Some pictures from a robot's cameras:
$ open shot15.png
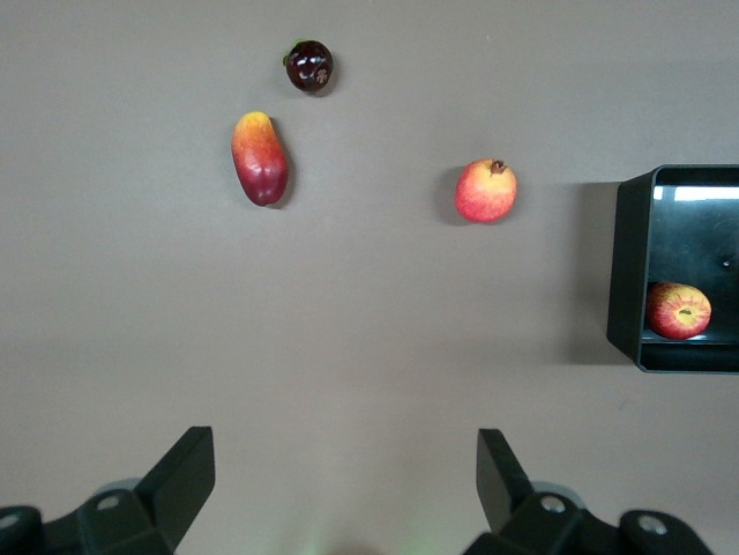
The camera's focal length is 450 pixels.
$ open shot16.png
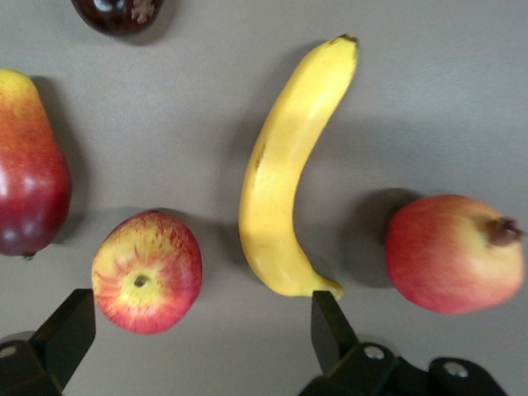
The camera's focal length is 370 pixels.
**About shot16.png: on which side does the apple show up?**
left

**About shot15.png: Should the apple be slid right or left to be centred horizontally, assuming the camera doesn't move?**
left

